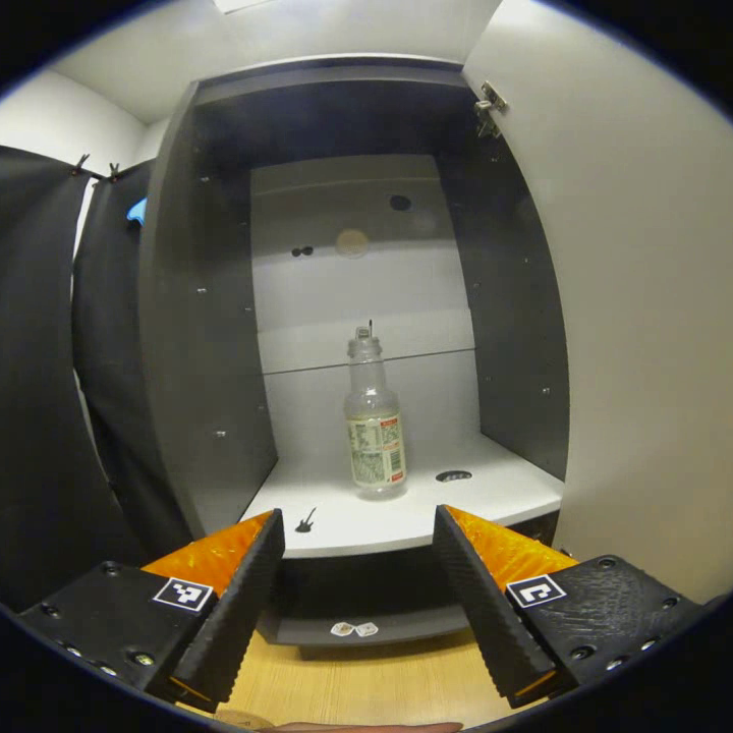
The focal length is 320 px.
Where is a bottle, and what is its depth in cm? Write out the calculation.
Location: (379, 469)
Edges: (344, 413), (399, 407)
Span in the image = √((399 - 344)² + (413 - 407)²) = 55 px
Actual span ≈ 5.9 cm
Distance from the camera = focal length × actual span / span in the image = 320 × 5.9 / 55 = 34.3 cm
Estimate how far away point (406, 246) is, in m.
0.523
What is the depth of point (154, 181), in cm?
19.5
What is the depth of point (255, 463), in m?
0.405
